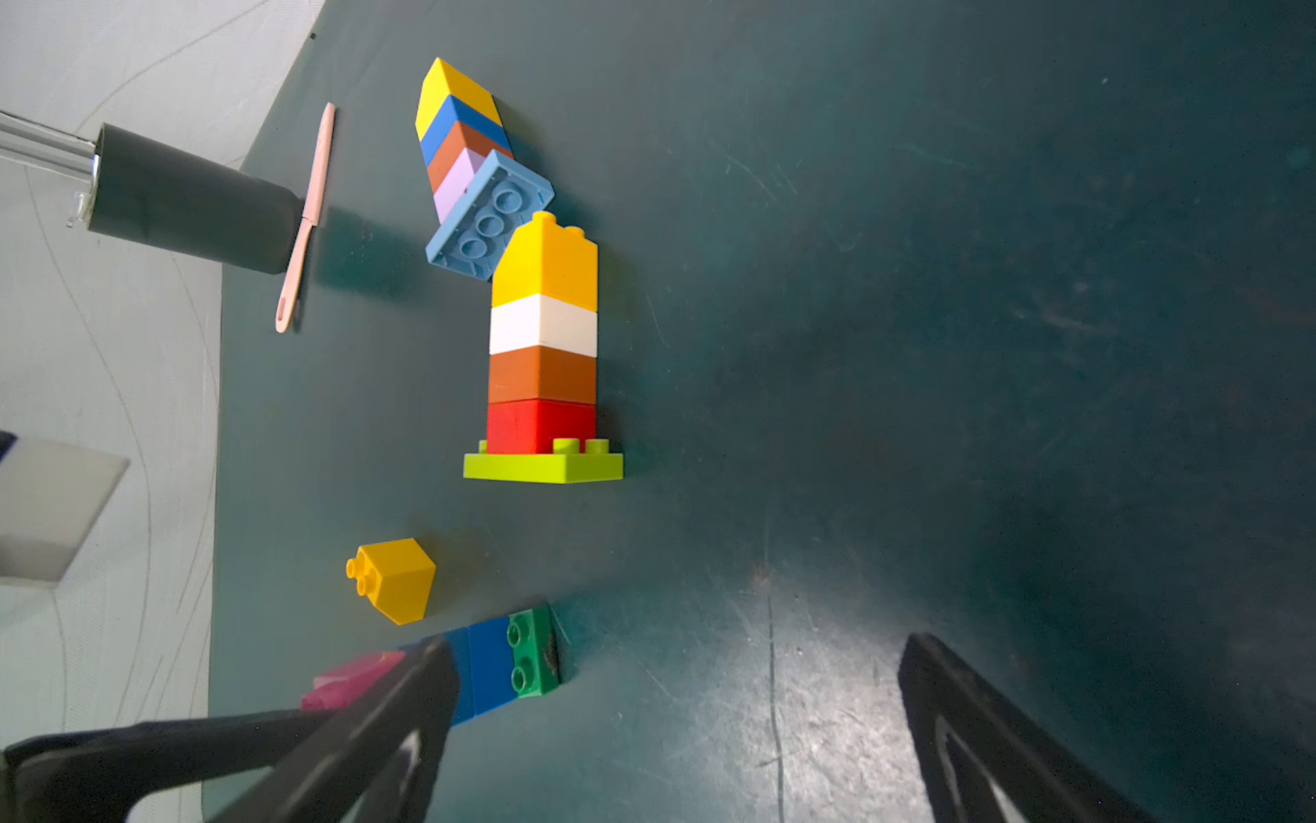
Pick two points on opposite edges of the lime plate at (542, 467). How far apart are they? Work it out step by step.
Actual span ~ 6.8 cm
Edges: (465, 461), (623, 461)
Span in the image = 623 - 465 = 158 px
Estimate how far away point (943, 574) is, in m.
0.123
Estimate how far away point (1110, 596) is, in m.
0.105
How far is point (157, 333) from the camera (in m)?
0.585
